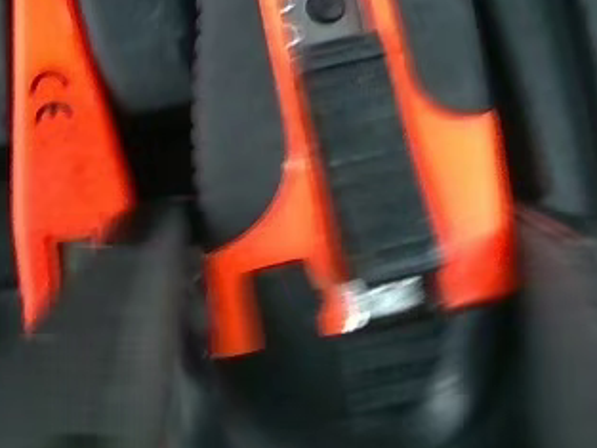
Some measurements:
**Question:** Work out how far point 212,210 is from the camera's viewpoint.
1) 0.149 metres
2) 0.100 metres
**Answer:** 2) 0.100 metres

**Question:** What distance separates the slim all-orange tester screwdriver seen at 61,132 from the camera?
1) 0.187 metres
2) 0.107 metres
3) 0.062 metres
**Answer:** 2) 0.107 metres

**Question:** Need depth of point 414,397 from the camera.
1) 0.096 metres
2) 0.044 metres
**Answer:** 1) 0.096 metres

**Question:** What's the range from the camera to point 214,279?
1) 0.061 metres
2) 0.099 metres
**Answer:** 2) 0.099 metres

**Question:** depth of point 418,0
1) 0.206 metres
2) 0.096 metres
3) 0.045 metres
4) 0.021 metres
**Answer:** 2) 0.096 metres

